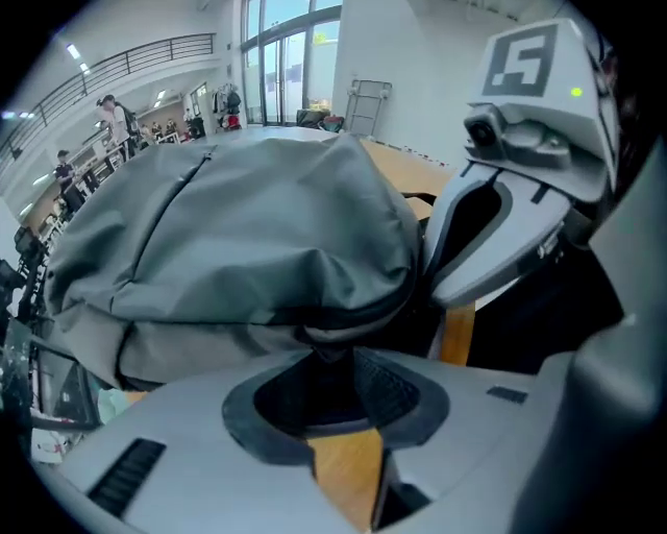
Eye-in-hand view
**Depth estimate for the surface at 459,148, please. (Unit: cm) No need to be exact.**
The surface at 459,148 sits about 155 cm away.

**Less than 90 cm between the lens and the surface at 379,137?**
No

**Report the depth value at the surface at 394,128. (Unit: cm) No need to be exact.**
The surface at 394,128 sits about 190 cm away.

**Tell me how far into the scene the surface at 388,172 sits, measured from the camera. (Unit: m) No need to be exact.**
0.42 m, roughly.

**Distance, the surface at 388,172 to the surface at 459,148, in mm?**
Estimated: 2480 mm.

